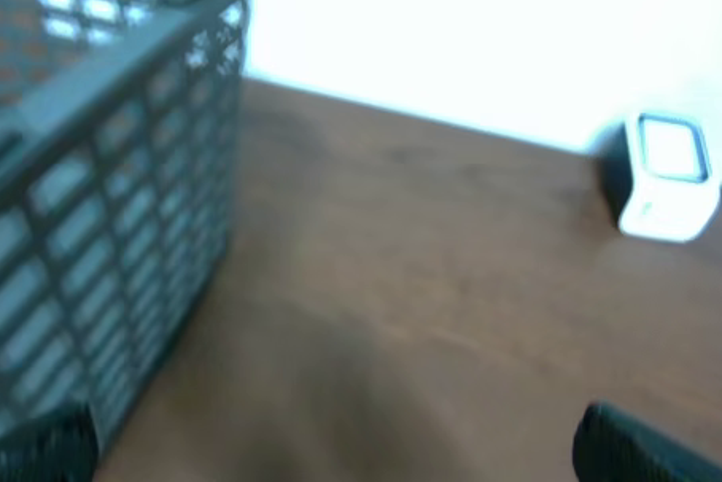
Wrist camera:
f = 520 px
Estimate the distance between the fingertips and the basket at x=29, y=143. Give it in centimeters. It measures 10.4 cm.
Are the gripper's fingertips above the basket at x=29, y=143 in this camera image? No.
